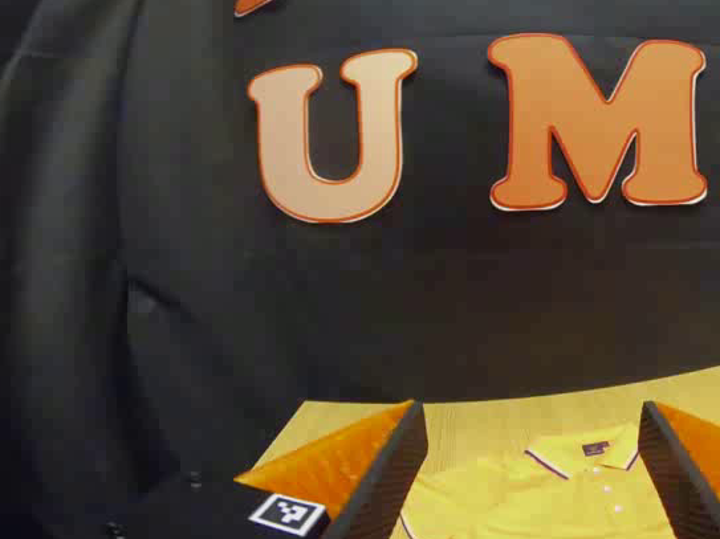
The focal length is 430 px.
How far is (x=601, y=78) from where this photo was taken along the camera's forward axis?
537 mm

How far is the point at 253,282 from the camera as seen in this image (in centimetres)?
81.0

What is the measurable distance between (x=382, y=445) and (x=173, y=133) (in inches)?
34.86

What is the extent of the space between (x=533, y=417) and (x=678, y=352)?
29.6 cm

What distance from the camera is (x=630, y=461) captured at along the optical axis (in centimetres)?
43.2

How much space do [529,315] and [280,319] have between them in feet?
1.51

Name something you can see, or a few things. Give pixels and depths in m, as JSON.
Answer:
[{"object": "yellow shirt", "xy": [557, 535], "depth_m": 0.348}]

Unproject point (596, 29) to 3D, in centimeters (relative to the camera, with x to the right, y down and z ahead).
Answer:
(35.6, -46.2, 52.0)

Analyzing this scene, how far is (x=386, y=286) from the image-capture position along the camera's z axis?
2.425 feet

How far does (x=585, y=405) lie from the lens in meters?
0.61

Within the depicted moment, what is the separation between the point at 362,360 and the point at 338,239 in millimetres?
254

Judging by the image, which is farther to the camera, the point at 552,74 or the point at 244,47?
the point at 244,47

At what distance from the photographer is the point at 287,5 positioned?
2.331ft

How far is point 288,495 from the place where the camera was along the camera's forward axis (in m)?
0.10

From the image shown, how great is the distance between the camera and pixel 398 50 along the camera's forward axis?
2.117ft

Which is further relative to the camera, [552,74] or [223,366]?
[223,366]

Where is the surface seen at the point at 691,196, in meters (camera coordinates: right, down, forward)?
(0.521, -0.129, 0.515)
